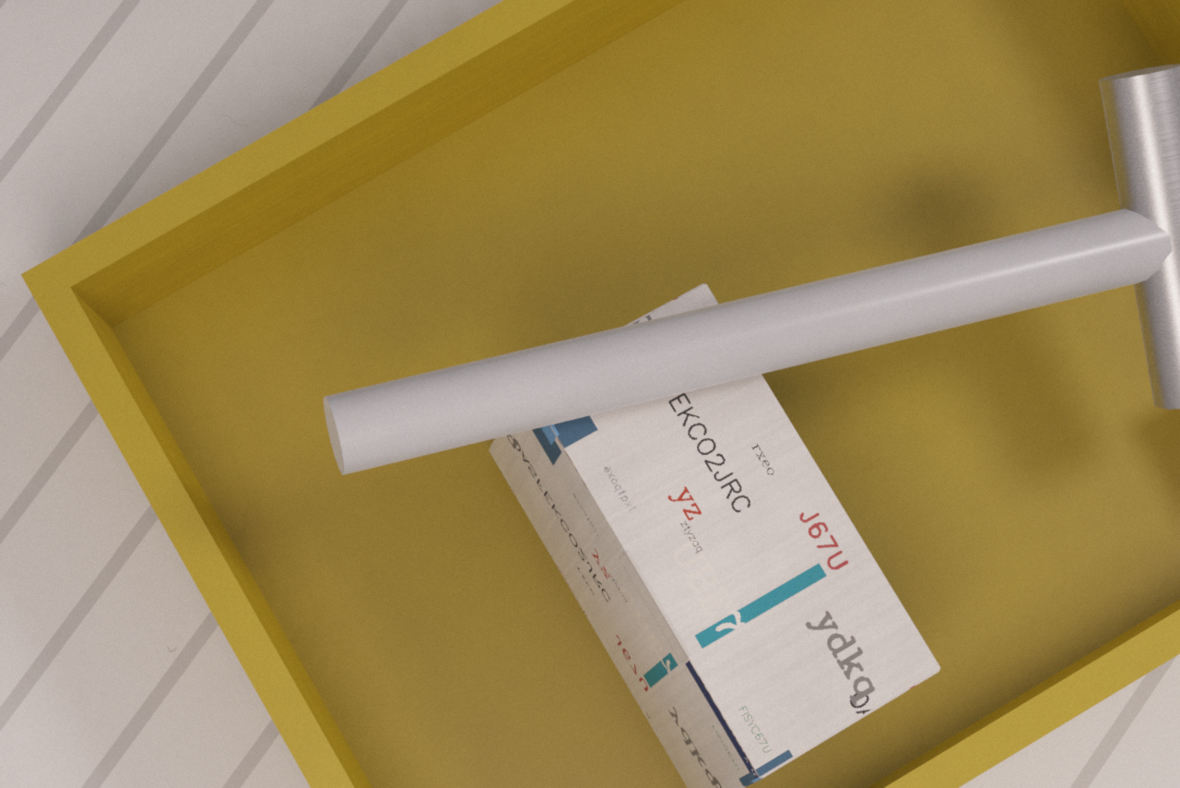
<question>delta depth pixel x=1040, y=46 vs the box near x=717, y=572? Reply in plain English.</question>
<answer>5 inches behind.</answer>
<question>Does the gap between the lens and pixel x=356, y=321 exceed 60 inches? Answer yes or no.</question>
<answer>no</answer>
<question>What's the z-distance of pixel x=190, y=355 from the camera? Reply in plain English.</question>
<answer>Its depth is about 36 inches.</answer>
